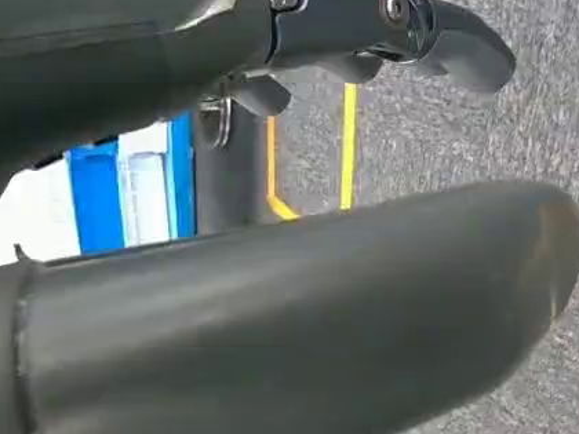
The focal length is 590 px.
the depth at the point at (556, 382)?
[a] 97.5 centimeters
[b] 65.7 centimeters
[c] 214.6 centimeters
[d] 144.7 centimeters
b
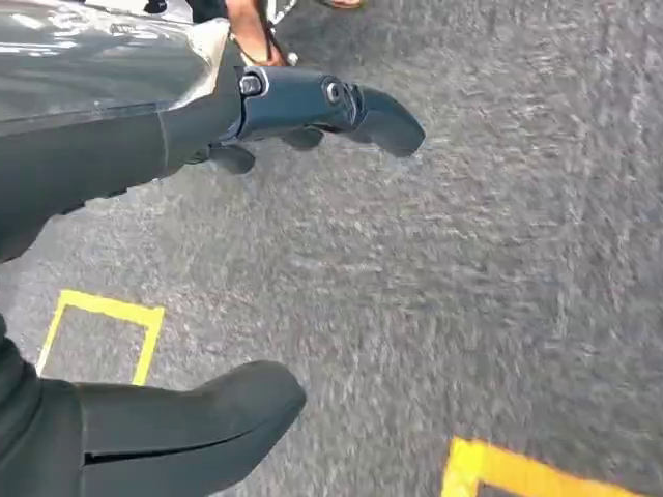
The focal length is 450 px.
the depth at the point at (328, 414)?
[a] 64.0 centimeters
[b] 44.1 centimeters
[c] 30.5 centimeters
a
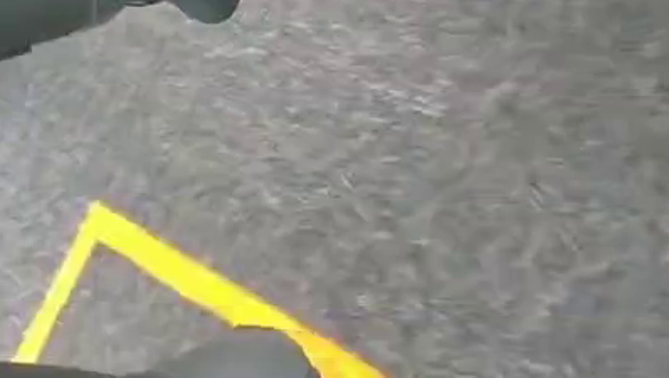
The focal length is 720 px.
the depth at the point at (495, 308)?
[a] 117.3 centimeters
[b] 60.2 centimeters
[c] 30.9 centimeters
b
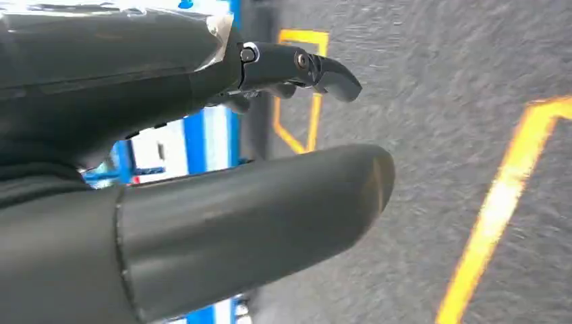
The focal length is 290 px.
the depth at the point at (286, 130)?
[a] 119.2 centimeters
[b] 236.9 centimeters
a
